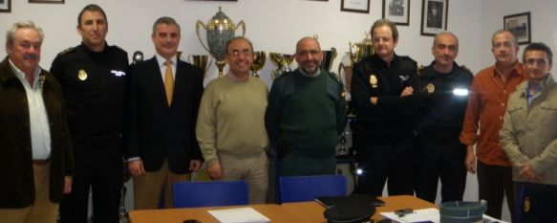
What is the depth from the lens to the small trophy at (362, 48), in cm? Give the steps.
Edges: (348, 55), (371, 42)
Actual size across the line of sight ≈ 22.1 cm
Apparent size = sqrt((371 - 348)^2 + (55 - 42)^2) = 26 px
Focal length ≈ 550 px
Distance = focal length * actual size / apparent size = 550 * 22.1 / 26 = 467.5 cm
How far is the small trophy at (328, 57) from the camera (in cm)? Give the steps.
Edges: (334, 47), (324, 69)
Actual size across the line of sight ≈ 20.0 cm
Apparent size = sqrt((334 - 324)^2 + (69 - 47)^2) = 24 px
Distance = focal length * actual size / apparent size = 550 * 20.0 / 24 = 458.3 cm
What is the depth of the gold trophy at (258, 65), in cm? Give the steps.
Edges: (261, 51), (256, 76)
Actual size across the line of sight ≈ 20.4 cm
Apparent size = sqrt((261 - 256)^2 + (76 - 51)^2) = 25 px
Distance = focal length * actual size / apparent size = 550 * 20.4 / 25 = 448.8 cm
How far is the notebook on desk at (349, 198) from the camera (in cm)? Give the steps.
Edges: (316, 201), (382, 200)
Actual size across the line of sight ≈ 29.9 cm
Apparent size = sqrt((382 - 316)^2 + (201 - 200)^2) = 66 px
Distance = focal length * actual size / apparent size = 550 * 29.9 / 66 = 249.2 cm
